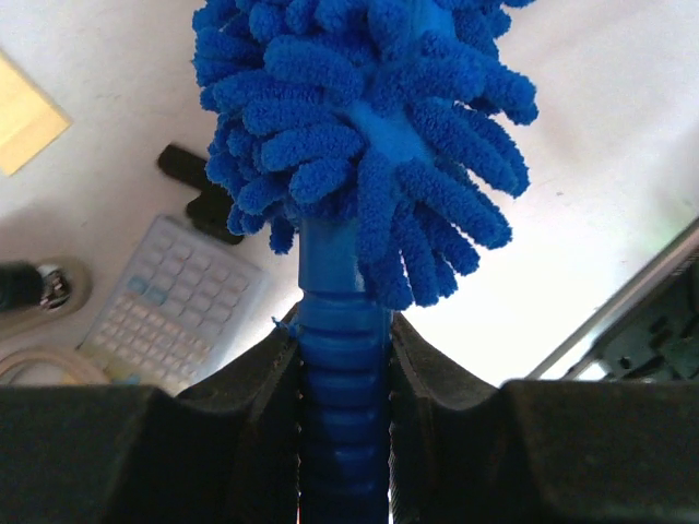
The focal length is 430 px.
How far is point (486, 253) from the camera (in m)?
0.289
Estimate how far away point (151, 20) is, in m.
0.279
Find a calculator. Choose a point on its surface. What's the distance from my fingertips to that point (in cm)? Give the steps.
Where the fingertips would meet: at (344, 313), depth ≈ 14.9 cm
Calculator: at (164, 332), depth ≈ 25.7 cm
Forward = object depth - fingertip depth = 25.7 - 14.9 = 10.8 cm
Right of the fingertips ≈ -11.0 cm
Down from the fingertips ≈ 2.5 cm
Straight-line distance = √(forward² + right² + down²) = √(10.8² + (-11.0)² + 2.5²) = 15.6 cm
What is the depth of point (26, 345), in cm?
26.2
